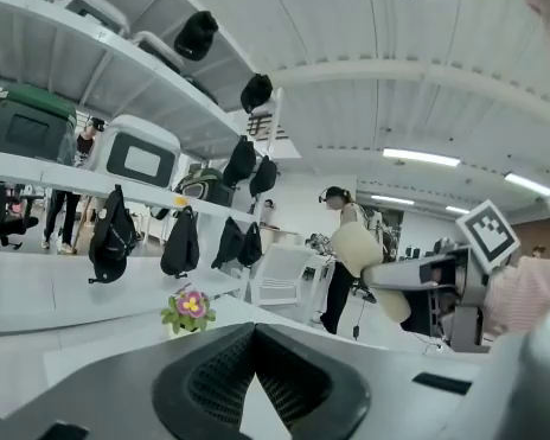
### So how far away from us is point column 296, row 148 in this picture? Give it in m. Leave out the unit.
3.54

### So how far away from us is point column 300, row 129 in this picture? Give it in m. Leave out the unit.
3.16

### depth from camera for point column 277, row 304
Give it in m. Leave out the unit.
1.31

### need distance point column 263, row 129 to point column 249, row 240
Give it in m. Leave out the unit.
4.37

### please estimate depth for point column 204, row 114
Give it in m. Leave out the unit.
0.73

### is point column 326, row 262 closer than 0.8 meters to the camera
no

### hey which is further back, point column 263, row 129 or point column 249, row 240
point column 263, row 129

